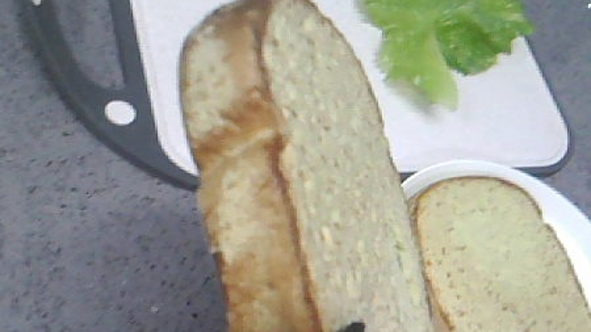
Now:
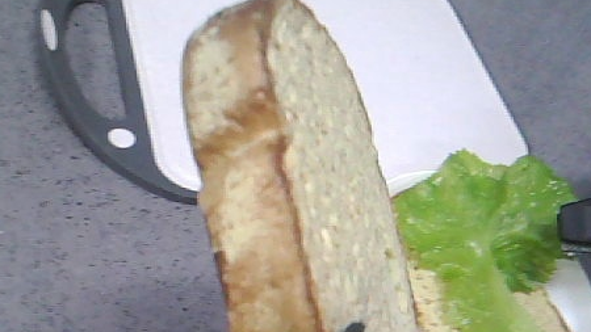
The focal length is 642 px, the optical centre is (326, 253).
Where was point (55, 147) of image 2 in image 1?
[44, 121]
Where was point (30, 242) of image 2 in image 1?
[20, 235]
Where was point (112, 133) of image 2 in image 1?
[109, 106]
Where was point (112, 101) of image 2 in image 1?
[108, 65]
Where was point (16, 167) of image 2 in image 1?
[0, 144]
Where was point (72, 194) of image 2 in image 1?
[66, 178]
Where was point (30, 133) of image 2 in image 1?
[20, 103]
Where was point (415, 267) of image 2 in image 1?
[447, 273]
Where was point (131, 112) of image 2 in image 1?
[131, 80]
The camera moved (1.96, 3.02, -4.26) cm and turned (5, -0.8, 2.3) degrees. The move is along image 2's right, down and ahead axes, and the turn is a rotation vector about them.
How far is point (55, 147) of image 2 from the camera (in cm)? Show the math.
Same point in image 1: (44, 121)
Lens distortion: small
With the camera's turn undone = (44, 121) rotated by (-5, 0.8, -2.3) degrees = (54, 190)
Parallax in y = 190 - 147 = 43 px
Pixels from centre = 190 - 253 = -63 px
Depth = (focal length * move down - pixels from centre * move ahead) / parallax = (642 * 3.02 - (-63) * (-4.26)) / 43 = (1938.84 - 268.38) / 43 = 1670.46 / 43 = 38.8 cm
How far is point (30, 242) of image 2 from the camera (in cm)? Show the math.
Same point in image 1: (20, 235)
Lens distortion: small
With the camera's turn undone = (20, 235) rotated by (-5, 0.8, -2.3) degrees = (31, 303)
Parallax in y = 303 - 242 = 61 px
Pixels from centre = 303 - 253 = 50 px
Depth = (focal length * move down - pixels from centre * move ahead) / parallax = (642 * 3.02 - 50 * (-4.26)) / 61 = (1938.84 - (-213)) / 61 = 2151.84 / 61 = 35.3 cm
